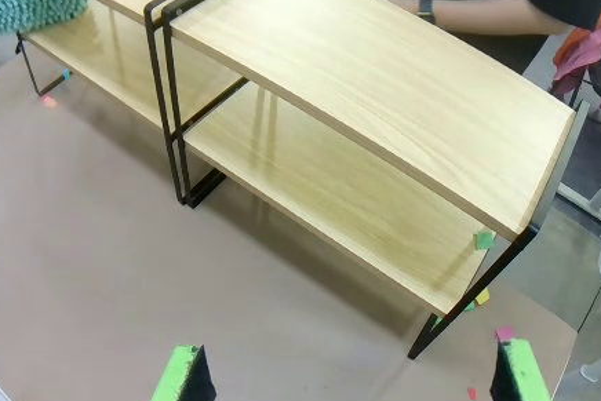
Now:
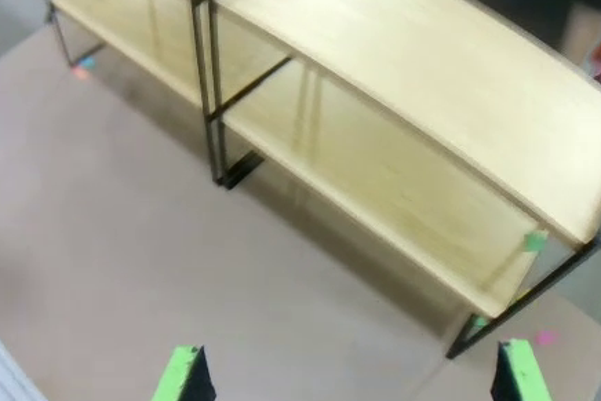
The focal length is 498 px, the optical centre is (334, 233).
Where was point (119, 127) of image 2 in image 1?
[87, 152]
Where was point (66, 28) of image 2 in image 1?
[34, 57]
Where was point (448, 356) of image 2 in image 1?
[410, 356]
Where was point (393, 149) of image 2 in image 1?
[348, 160]
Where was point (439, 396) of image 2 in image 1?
[407, 396]
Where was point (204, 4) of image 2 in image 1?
[160, 30]
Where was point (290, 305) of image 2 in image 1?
[257, 316]
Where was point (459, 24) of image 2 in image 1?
[402, 36]
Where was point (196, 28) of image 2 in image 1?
[153, 53]
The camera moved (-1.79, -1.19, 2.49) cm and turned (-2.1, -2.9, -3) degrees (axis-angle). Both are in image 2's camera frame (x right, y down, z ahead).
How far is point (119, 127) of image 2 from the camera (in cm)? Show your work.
Same point in image 1: (87, 152)
Lens distortion: too large to triangulate
Depth by eye ≈ 75.1 cm
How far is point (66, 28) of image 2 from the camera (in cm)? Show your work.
Same point in image 1: (34, 57)
Lens distortion: too large to triangulate
Depth by eye ≈ 84.5 cm
